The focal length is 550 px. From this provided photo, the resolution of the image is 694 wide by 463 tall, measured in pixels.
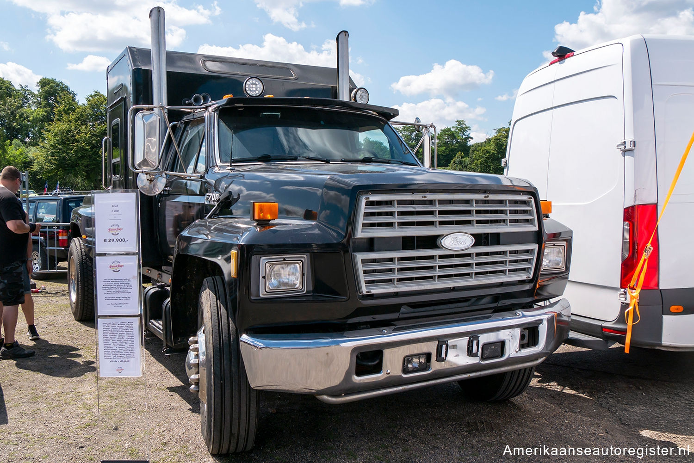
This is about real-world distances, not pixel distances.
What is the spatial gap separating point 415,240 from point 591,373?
297cm

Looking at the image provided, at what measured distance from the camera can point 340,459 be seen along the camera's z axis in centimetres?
332

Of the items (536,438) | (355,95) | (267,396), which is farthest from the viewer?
(355,95)

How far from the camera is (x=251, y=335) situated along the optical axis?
2803mm

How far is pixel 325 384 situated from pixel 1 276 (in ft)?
14.5

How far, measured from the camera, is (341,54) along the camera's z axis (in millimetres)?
6234

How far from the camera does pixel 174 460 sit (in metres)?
3.28

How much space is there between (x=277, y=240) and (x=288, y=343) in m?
0.52

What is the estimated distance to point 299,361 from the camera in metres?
2.67

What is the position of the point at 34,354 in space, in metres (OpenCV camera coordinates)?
(-3.22, 1.26, 5.62)

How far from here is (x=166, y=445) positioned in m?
3.48

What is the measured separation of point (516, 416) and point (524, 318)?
116 centimetres

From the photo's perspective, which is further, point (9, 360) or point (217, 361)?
point (9, 360)

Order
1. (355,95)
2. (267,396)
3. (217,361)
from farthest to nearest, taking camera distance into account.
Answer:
1. (355,95)
2. (267,396)
3. (217,361)

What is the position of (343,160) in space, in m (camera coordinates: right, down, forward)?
(-0.02, -0.56, 4.30)

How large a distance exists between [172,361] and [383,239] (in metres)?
3.36

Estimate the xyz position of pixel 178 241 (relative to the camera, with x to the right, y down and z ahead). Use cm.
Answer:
(-113, 7, 366)

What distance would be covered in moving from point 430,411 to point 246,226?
6.86 feet

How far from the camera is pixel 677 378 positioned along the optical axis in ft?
16.0

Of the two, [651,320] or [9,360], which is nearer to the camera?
[651,320]

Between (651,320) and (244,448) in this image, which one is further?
(651,320)

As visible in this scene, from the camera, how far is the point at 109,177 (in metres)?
6.97

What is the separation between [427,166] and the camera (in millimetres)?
5422
